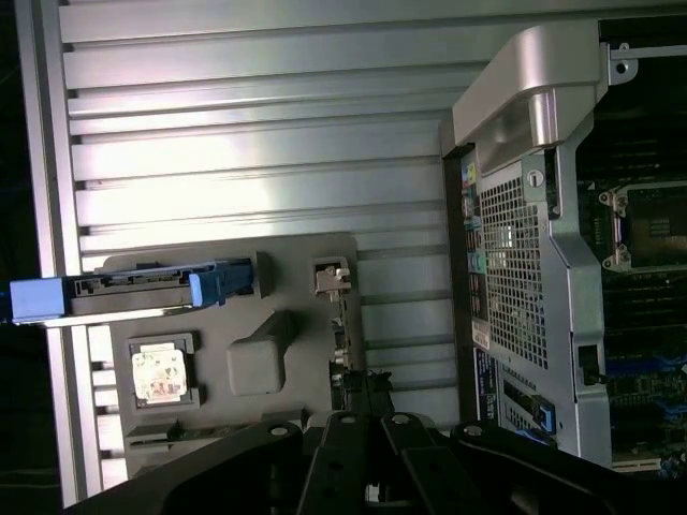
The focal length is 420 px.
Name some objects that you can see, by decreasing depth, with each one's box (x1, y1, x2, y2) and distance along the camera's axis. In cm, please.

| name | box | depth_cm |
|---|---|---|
| cpu processor | [129, 333, 202, 410] | 35.0 |
| silver computer case | [441, 21, 612, 466] | 25.9 |

